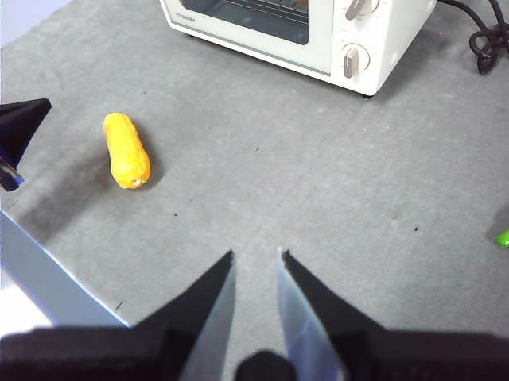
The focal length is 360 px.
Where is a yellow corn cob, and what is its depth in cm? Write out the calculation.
Location: (126, 150)
Endpoints: (108, 153), (143, 147)
Apparent size = sqrt((143 - 108)**2 + (153 - 147)**2) = 36 px
Real size ~ 4.3 cm
Distance = focal length * real size / apparent size = 360 * 4.3 / 36 = 43.0 cm
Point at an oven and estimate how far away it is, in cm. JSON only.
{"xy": [374, 32], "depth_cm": 38.7}
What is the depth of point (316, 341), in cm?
6.1
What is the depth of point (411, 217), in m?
0.396
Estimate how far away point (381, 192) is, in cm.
41.7
